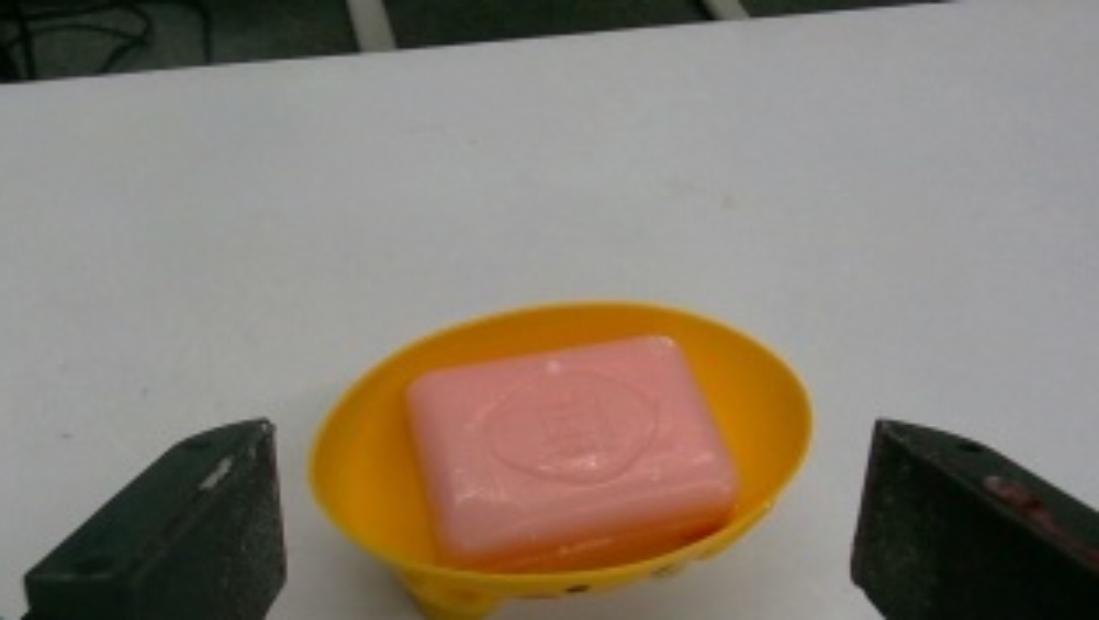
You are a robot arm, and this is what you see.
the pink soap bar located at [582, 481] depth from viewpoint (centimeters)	18.1
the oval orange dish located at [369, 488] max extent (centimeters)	12.6
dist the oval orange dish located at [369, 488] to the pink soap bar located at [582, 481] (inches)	2.1
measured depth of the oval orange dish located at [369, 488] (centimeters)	18.9
